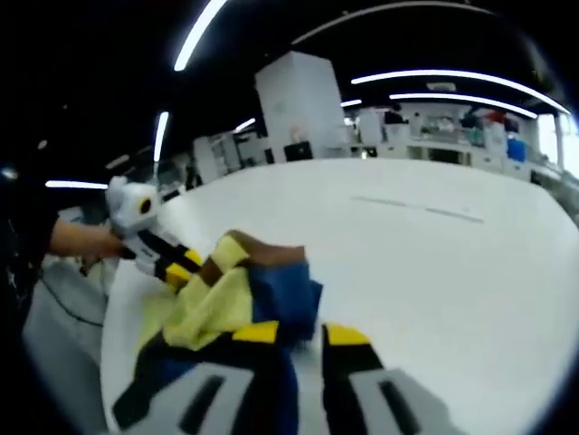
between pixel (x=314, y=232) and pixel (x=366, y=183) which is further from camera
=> pixel (x=366, y=183)
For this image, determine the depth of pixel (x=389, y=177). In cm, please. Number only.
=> 51.6
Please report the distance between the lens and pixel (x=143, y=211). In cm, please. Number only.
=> 19.9
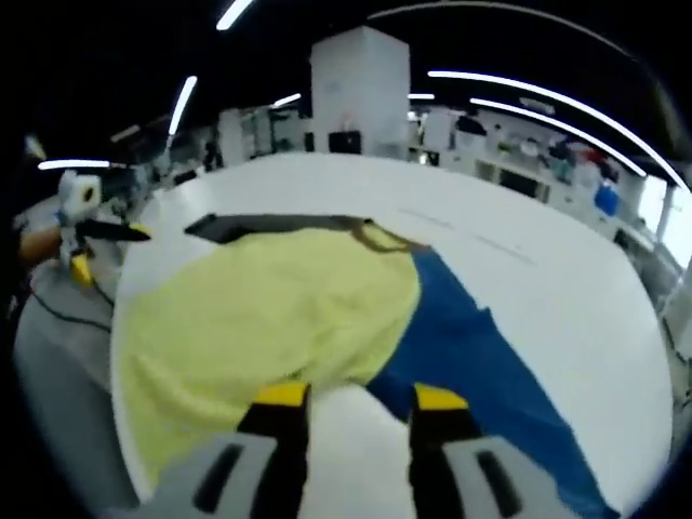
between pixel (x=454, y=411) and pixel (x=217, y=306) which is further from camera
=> pixel (x=217, y=306)
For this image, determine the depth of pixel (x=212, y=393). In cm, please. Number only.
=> 14.5
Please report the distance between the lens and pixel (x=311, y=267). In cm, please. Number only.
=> 27.0
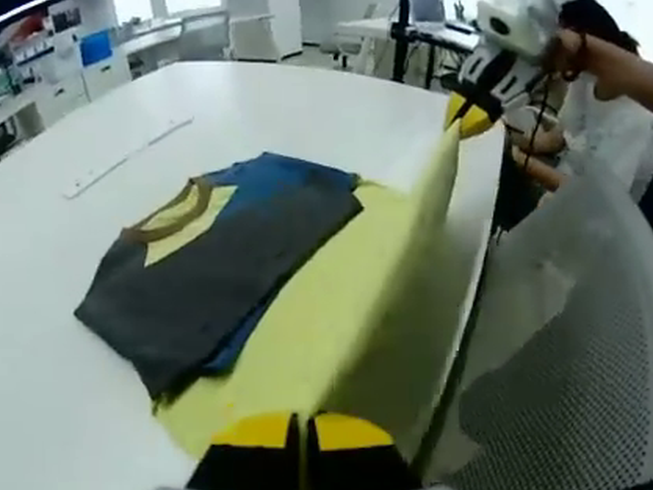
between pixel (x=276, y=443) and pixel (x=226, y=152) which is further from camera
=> pixel (x=226, y=152)
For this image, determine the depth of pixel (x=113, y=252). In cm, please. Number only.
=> 32.7
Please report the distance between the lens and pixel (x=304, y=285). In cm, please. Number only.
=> 30.6
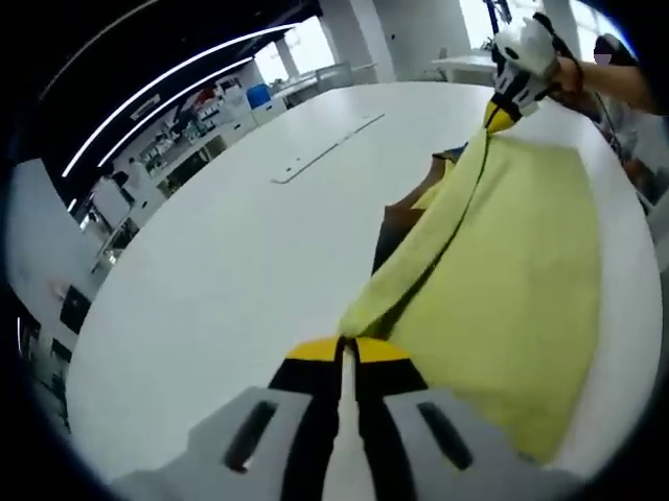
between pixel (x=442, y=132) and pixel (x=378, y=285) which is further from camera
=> pixel (x=442, y=132)
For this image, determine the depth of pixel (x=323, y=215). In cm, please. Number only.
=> 25.0
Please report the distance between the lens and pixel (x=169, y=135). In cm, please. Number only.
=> 351.7
